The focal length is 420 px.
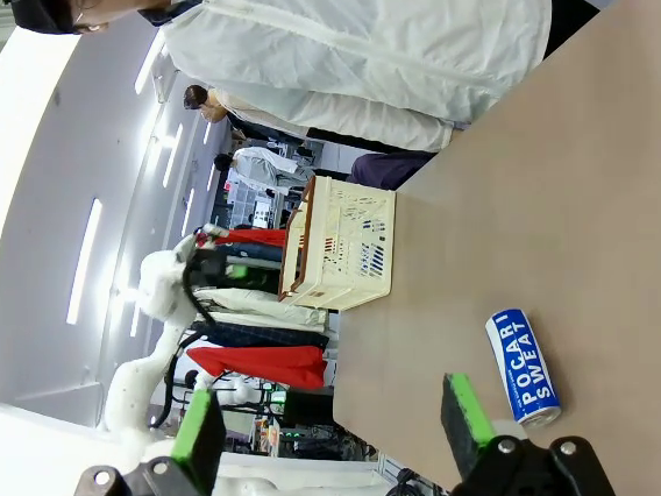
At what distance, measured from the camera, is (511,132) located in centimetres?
55.2

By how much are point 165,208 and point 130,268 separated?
102.6 centimetres

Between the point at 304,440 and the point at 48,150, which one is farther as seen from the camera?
the point at 304,440

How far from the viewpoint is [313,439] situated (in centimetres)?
362.2

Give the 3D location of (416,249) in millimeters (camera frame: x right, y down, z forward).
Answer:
(170, 3, 825)

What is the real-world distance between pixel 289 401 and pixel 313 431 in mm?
761

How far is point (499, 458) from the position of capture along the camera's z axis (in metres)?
0.089

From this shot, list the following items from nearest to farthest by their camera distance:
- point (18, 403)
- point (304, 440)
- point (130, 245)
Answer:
1. point (18, 403)
2. point (304, 440)
3. point (130, 245)

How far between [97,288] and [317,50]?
13.203ft

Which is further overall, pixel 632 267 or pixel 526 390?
pixel 526 390

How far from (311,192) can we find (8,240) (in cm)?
228.4

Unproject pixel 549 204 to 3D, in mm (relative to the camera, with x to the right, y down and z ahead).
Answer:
(263, -54, 457)

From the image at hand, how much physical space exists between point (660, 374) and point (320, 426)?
3.620m

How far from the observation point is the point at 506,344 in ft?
1.397

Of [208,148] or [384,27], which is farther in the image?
[208,148]

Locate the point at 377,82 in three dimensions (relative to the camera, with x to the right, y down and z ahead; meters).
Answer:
(0.075, -0.269, 0.641)

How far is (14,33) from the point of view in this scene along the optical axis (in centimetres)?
168.2

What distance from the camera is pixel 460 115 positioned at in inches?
28.16

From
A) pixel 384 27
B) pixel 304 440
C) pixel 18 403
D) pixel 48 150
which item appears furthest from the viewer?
pixel 304 440

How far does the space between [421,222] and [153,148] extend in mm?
5065

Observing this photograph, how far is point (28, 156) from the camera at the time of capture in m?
2.212

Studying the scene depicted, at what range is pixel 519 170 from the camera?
1.726 ft

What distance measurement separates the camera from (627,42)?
1.088 feet
